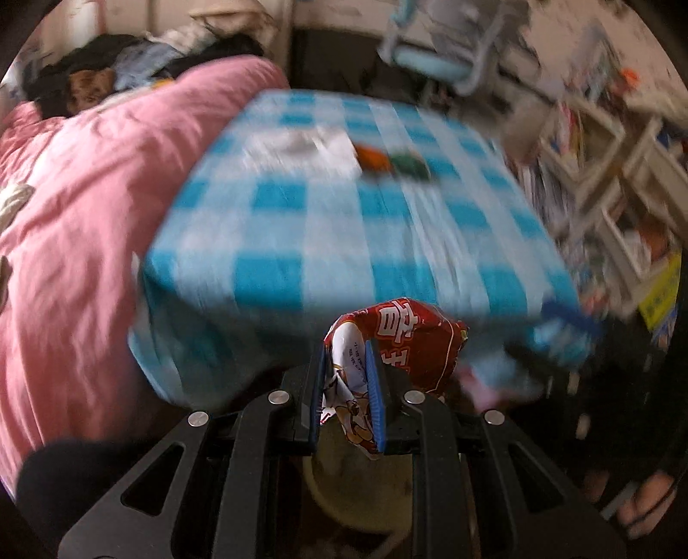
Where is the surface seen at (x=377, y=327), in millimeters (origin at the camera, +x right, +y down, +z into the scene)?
(19, 26, 142)

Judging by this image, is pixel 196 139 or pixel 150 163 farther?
pixel 196 139

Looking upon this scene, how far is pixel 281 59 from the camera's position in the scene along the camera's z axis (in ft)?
2.54

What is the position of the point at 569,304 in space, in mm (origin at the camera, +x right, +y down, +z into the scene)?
(279, 30, 235)

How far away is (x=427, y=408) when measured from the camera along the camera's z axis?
0.233ft

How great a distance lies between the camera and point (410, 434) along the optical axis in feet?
0.22

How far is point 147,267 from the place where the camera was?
0.19 meters

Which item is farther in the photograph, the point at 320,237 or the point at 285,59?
the point at 285,59

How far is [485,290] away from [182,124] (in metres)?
0.44

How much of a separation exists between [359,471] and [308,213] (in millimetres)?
455

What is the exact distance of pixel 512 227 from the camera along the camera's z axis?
297mm

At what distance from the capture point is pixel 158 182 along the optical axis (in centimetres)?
22.5

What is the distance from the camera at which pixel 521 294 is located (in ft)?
0.76

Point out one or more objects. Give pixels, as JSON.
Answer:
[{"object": "pink bed", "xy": [86, 207]}]

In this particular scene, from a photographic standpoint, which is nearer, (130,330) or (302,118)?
(130,330)

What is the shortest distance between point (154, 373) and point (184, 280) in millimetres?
83

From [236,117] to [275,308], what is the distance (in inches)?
14.26

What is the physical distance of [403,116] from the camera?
46.0 cm
